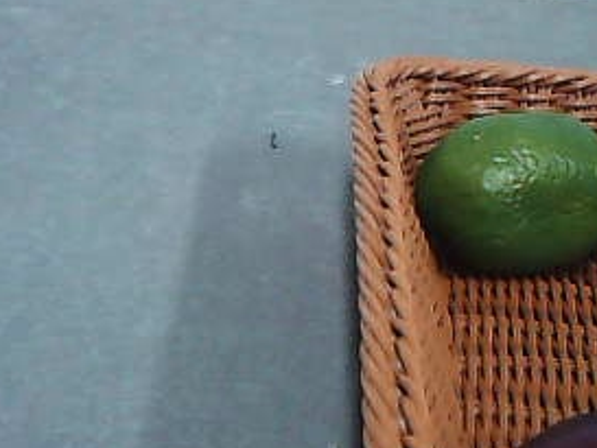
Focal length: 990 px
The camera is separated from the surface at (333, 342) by 342 mm.
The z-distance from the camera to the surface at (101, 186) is 424 mm.
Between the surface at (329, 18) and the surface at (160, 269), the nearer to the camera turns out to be the surface at (160, 269).
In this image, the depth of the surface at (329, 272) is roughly 379 mm.
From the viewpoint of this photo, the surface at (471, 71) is 399 mm away.
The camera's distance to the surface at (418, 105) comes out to 396 mm.
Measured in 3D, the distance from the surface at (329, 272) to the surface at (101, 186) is 109 mm.
